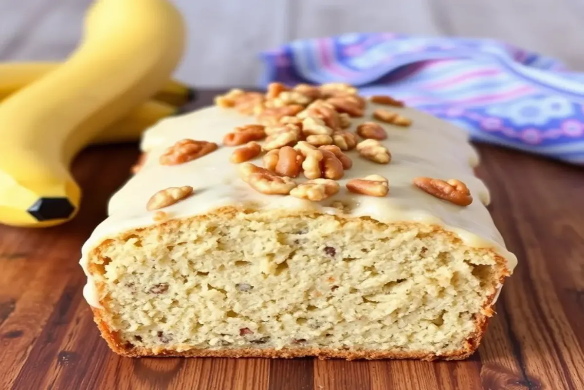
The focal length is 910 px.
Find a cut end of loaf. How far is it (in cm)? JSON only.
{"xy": [294, 287], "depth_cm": 24.0}
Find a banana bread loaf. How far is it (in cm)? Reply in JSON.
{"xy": [300, 232], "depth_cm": 23.2}
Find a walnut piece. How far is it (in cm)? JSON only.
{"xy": [186, 151], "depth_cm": 25.7}
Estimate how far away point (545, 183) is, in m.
0.338
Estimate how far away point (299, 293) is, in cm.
24.1
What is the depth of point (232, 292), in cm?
24.2
